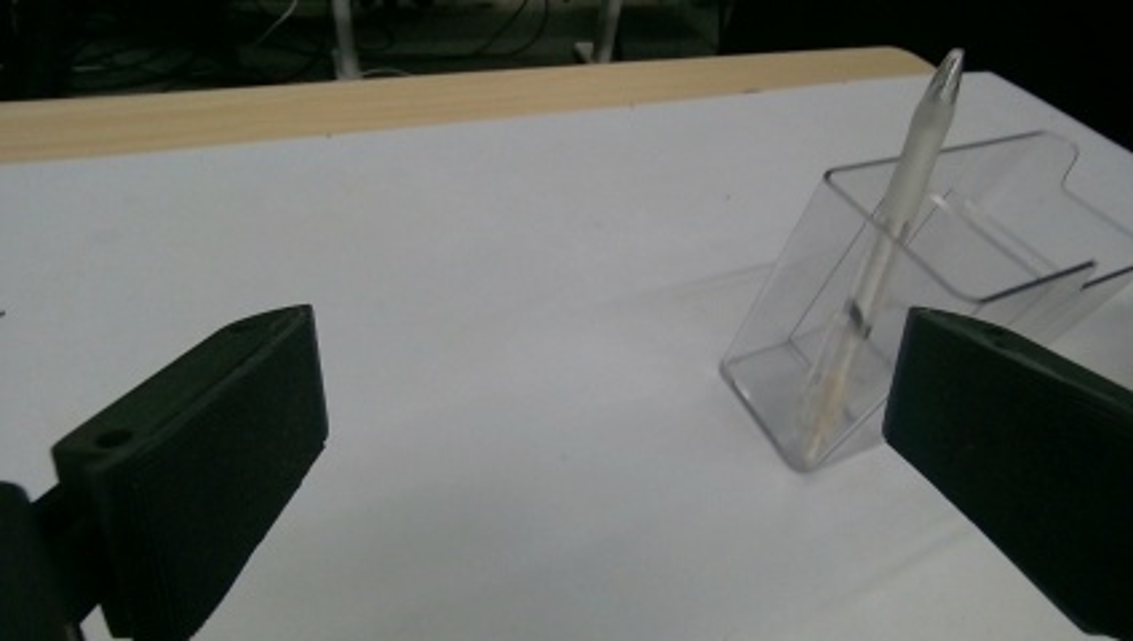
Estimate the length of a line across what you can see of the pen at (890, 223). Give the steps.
Physical size: about 15.0 cm
Edges: (804, 450), (957, 48)
Size in pixels = sqrt((957 - 804)^2 + (450 - 48)^2) = 430 px
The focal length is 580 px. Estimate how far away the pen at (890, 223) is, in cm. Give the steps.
Distance from the camera = focal length * physical size / size in pixels = 580 * 15.0 / 430 = 20.2 cm
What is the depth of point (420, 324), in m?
0.252
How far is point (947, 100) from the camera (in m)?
0.183
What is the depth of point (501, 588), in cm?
18.6
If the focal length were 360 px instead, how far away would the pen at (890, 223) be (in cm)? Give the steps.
Distance from the camera = focal length * physical size / size in pixels = 360 * 15.0 / 430 = 12.6 cm
